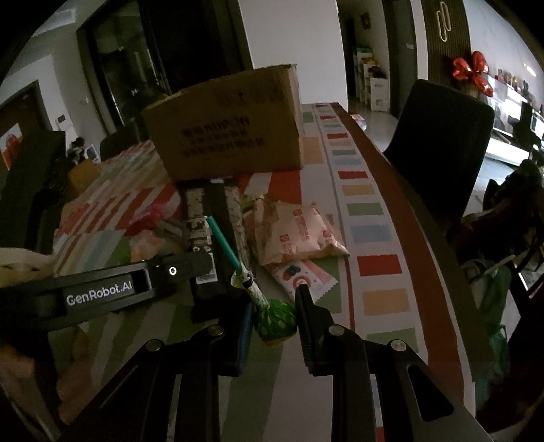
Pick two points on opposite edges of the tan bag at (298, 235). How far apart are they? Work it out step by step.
True size ~ 4.9 cm
Edge pixels: (293, 203), (303, 259)
Size in the image = sqrt((303 - 293)**2 + (259 - 203)**2) = 57 px
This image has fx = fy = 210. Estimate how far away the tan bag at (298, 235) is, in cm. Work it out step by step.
Distance from the camera = focal length * true size / size in the image = 210 * 4.9 / 57 = 18.1 cm
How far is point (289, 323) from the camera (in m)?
0.10
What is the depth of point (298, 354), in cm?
13.4
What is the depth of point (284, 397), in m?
0.11
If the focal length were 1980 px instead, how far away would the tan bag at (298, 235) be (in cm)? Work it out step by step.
Distance from the camera = focal length * true size / size in the image = 1980 * 4.9 / 57 = 170.2 cm
